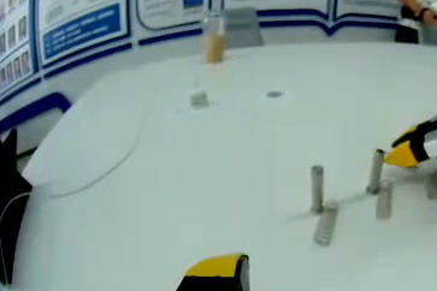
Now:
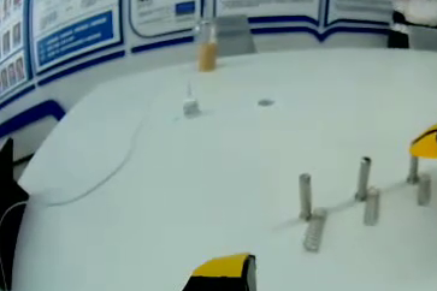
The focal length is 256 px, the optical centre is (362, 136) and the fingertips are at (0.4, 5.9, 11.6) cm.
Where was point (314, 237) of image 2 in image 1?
[326, 231]
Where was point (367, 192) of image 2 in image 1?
[380, 185]
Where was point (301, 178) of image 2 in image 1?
[313, 170]
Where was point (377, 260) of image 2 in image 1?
[388, 254]
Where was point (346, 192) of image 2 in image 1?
[358, 185]
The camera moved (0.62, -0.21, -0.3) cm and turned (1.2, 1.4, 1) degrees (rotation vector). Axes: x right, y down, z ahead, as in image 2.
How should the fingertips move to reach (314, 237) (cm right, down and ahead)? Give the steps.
In image 1: (326, 231)
Lens distortion: small
Corrected for the turn = (326, 231) rotated by (-1.2, -1.4, -1) degrees = (321, 238)
Parallax in x = 321 − 314 = 7 px, too small to triangulate
Estimated depth ≈ 24.6 cm
Right of the camera ≈ -4.9 cm
Down from the camera ≈ 10.5 cm
Offset = (right, down, depth) − fingertips = (-4.9, 10.5, 24.6) − (0.4, 5.9, 11.6) = (-5.3, 4.6, 13.0) cm
Is that point where the fingertips would close? no
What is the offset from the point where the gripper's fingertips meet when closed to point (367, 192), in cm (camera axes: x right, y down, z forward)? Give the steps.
In image 1: (380, 185)
Lens distortion: small
Corrected for the turn = (380, 185) rotated by (-1.2, -1.4, -1) degrees = (375, 190)
Parallax in x = 375 − 367 = 8 px, too small to triangulate
Estimated depth ≈ 31.2 cm
Right of the camera ≈ 0.7 cm
Down from the camera ≈ 7.0 cm
Offset = (right, down, depth) − fingertips = (0.7, 7.0, 31.2) − (0.4, 5.9, 11.6) = (0.3, 1.1, 19.6) cm
Is that point where the fingertips would close? no
